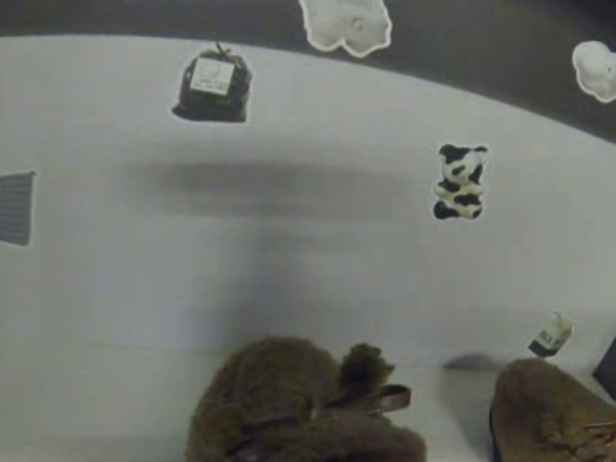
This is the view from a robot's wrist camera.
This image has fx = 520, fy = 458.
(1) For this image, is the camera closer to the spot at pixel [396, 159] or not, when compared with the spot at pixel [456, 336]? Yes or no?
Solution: yes
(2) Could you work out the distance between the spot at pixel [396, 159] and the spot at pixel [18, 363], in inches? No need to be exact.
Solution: about 9 inches
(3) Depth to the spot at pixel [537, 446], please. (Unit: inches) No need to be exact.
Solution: about 8 inches
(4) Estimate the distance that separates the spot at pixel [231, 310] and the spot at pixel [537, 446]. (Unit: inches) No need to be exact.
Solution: about 7 inches
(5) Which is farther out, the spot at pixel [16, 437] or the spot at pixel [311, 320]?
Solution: the spot at pixel [311, 320]
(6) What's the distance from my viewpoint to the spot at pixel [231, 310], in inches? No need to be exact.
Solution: about 11 inches
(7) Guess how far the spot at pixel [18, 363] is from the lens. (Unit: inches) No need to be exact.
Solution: about 9 inches
